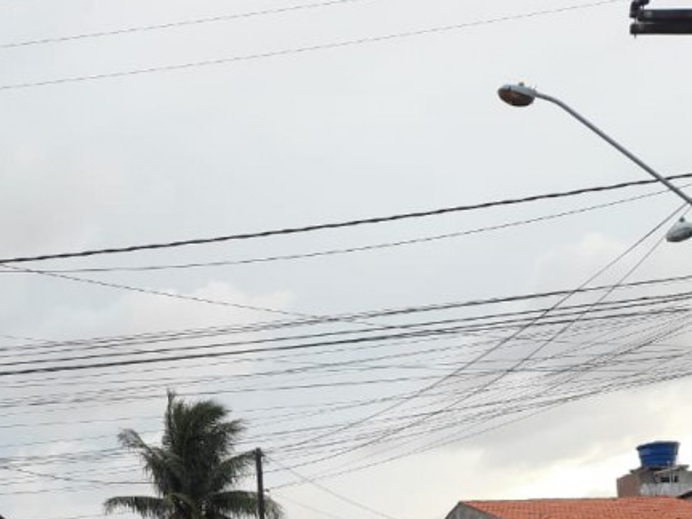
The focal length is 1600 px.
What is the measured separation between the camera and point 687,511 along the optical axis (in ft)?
128

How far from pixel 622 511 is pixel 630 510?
0.21m

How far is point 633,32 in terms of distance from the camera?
1747 cm

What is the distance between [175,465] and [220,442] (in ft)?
5.26

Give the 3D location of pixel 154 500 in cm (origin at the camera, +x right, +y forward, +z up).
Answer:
(-532, 4436, -670)

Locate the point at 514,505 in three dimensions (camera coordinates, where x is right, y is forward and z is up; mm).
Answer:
(4460, 42150, -6489)

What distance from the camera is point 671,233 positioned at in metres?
16.1

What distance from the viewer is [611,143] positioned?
1540cm

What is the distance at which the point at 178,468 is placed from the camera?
4460 centimetres

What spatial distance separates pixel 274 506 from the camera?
44097mm

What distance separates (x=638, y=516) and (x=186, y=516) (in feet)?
43.9

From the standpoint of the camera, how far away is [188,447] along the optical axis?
45145 mm

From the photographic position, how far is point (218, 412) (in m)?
45.7

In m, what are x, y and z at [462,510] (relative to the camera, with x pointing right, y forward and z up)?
(3.15, 43.26, -6.79)

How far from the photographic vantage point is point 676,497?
46.0 m
